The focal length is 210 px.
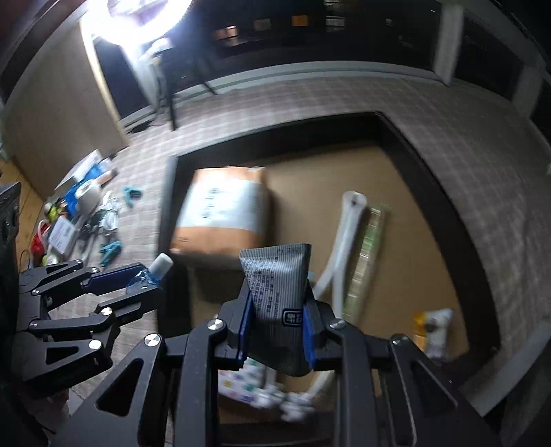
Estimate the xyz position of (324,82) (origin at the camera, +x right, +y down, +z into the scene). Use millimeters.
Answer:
(112, -344, 398)

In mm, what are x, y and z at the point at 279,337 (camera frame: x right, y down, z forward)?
(2, 51, 92)

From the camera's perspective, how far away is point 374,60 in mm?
412

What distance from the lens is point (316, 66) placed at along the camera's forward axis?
42.3cm

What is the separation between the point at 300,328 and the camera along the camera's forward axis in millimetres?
90

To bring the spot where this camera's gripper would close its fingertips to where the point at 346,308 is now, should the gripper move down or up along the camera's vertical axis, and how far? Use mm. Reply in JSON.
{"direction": "down", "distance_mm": 38}

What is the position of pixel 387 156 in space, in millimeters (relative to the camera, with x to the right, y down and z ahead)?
(160, -106, 263)

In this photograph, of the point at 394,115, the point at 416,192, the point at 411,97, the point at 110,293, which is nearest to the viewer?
the point at 110,293

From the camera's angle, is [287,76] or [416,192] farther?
[287,76]

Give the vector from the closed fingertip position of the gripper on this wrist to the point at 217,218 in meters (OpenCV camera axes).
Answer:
(-0.056, -0.047, 0.064)

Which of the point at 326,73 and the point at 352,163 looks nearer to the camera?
the point at 352,163

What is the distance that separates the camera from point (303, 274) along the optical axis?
0.09 meters

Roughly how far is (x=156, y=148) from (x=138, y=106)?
26.5cm

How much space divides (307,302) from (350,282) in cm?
11.8

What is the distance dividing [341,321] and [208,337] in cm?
5.3

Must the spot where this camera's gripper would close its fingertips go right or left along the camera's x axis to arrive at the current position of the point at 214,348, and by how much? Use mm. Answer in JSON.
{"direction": "left", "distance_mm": 24}

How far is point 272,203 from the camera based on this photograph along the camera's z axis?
0.826 feet

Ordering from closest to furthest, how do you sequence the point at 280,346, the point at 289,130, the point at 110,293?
the point at 280,346 → the point at 110,293 → the point at 289,130

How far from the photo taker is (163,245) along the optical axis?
0.20 meters

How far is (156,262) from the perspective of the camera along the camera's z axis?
133 millimetres

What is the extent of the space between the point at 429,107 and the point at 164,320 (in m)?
0.60

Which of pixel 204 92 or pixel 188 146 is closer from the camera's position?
pixel 188 146

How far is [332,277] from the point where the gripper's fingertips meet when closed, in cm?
8.2

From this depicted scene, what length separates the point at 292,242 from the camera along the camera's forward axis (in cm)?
22.4

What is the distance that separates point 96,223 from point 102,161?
0.19 meters

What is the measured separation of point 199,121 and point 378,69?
49.6 cm

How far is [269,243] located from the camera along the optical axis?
22.8 centimetres
